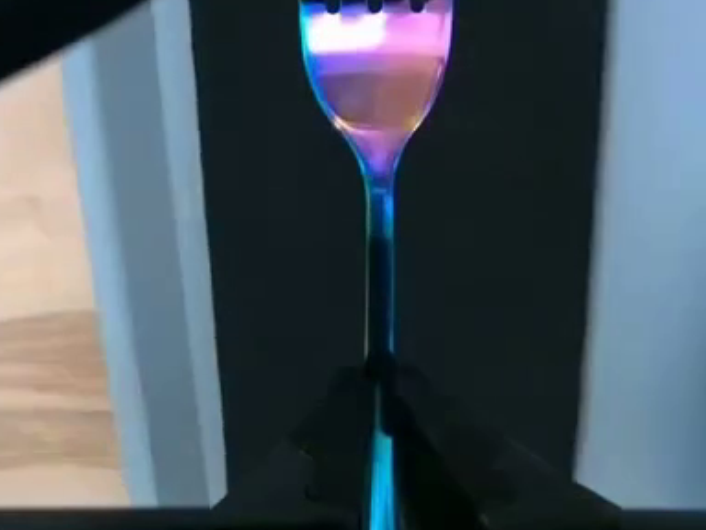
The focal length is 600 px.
pixel x=471, y=219 distance to camera	18.6 cm.
pixel x=620, y=4 z-depth	17.6 cm.
distance from camera to pixel x=523, y=37	17.3 cm.
the fork at x=375, y=65 compared to pixel x=19, y=140, nearer	The fork at x=375, y=65.
